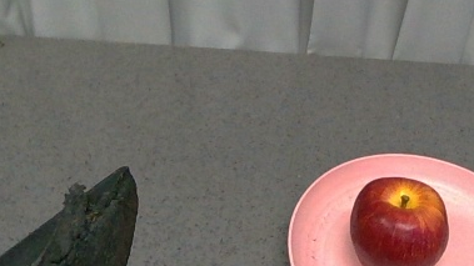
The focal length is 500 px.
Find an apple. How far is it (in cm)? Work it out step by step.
Position in the image: (399, 217)
Edges: (350, 230), (448, 230)
Size in the image = 448 - 350 = 98 px
Actual size: about 7.5 cm
Depth = focal length * actual size / size in the image = 500 * 7.5 / 98 = 38.3 cm
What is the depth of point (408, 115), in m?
0.62
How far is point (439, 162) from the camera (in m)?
0.50
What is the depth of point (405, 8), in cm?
68.9
